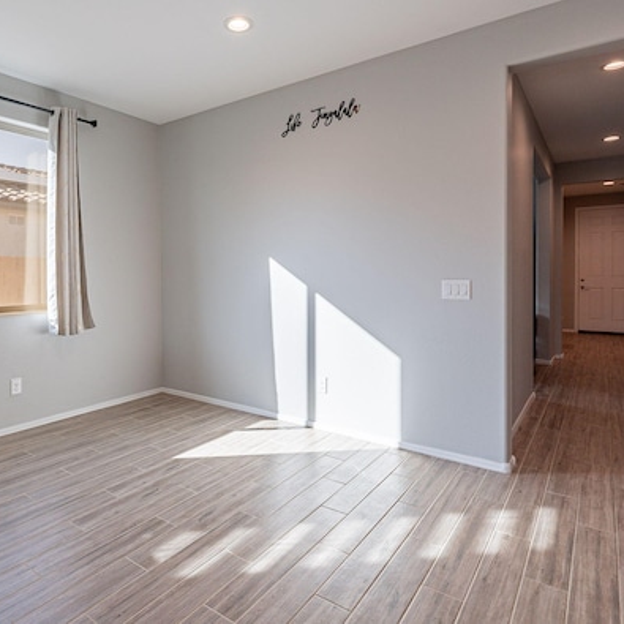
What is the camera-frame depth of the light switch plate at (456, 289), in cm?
304.9
